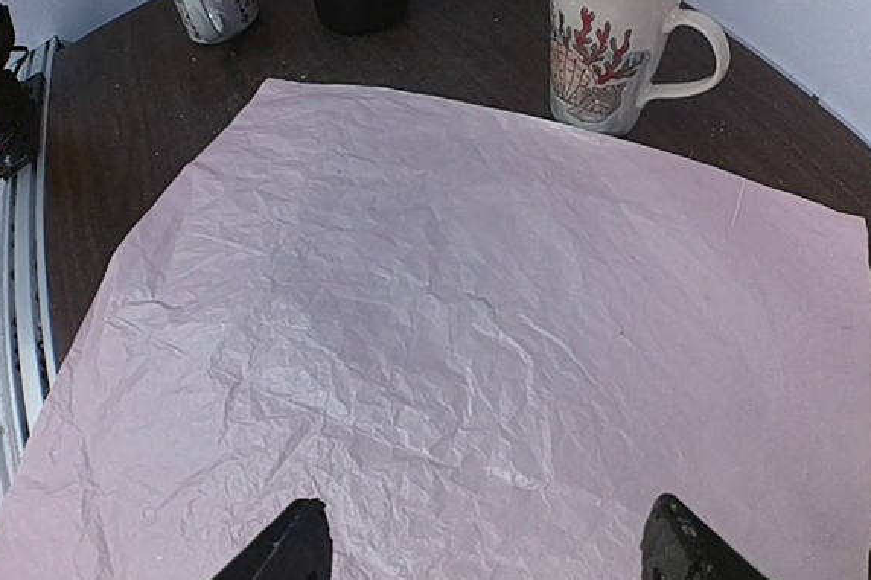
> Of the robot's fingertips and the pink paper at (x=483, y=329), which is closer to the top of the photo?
the pink paper at (x=483, y=329)
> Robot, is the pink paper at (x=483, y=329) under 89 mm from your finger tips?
no
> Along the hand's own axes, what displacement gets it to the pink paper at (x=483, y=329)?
right by 2 mm, then down by 80 mm, then forward by 201 mm
